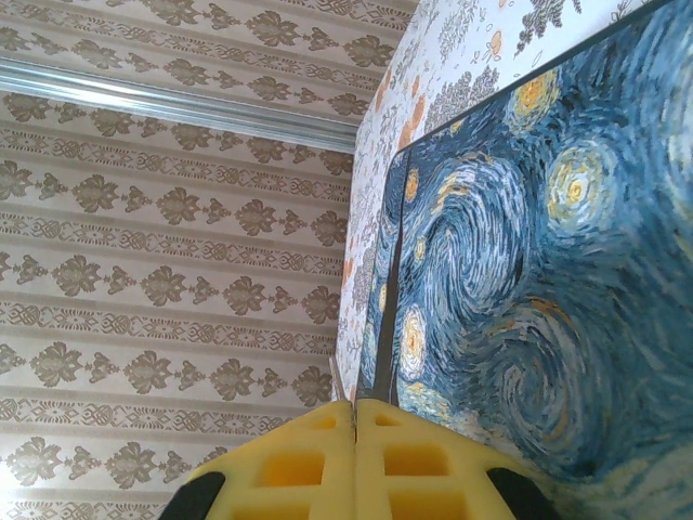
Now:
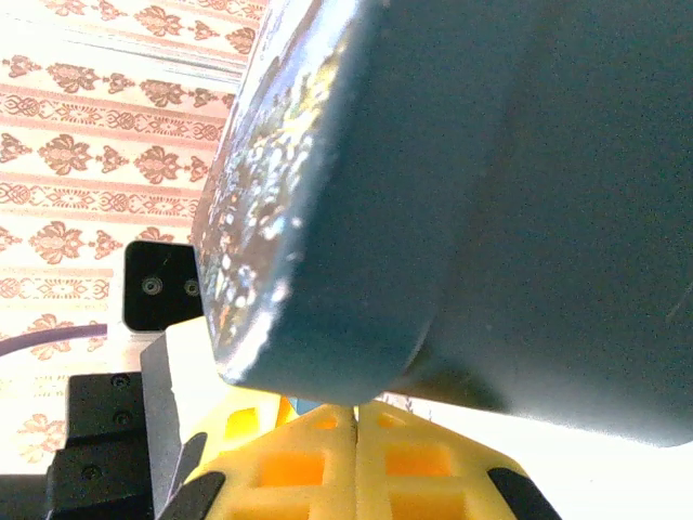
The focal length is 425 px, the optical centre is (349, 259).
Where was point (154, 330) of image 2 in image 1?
hidden
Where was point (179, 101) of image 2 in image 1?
[280, 157]
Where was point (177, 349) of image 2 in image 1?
out of view
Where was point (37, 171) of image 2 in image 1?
[153, 220]
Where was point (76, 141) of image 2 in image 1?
[188, 193]
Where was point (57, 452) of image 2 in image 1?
out of view
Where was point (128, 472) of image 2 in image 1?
out of view
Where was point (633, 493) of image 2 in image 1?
out of view
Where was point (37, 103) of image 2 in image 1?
[160, 159]
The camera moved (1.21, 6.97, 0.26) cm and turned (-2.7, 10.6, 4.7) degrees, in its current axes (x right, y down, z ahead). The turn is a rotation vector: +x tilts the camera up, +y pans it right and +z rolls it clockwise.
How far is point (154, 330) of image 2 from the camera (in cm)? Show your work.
Match in image 1: hidden, so can't triangulate
Estimated depth: about 17.7 cm
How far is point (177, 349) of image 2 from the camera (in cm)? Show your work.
Match in image 1: out of view, so can't triangulate
Estimated depth: about 11.8 cm
